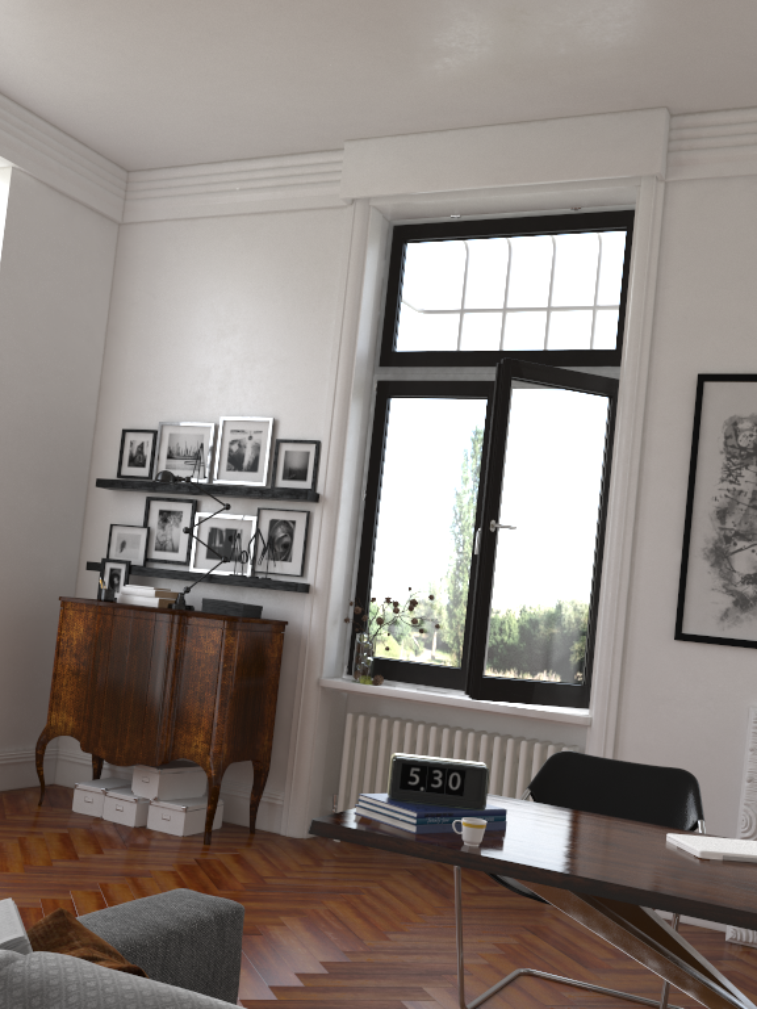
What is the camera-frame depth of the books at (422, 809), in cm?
331.2
